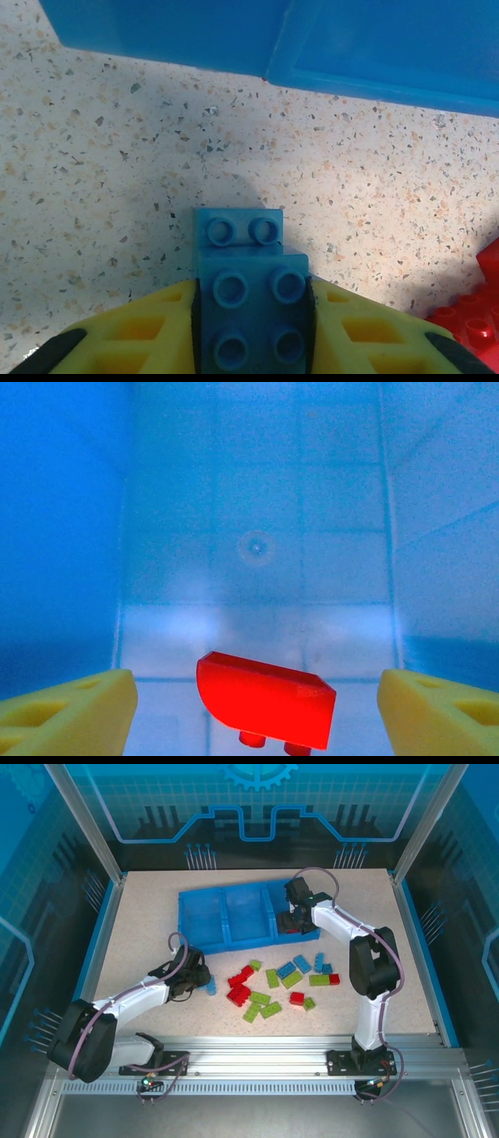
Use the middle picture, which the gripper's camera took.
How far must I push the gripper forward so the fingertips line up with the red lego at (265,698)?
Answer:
about 1.1 centimeters
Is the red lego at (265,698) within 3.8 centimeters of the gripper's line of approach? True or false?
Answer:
true
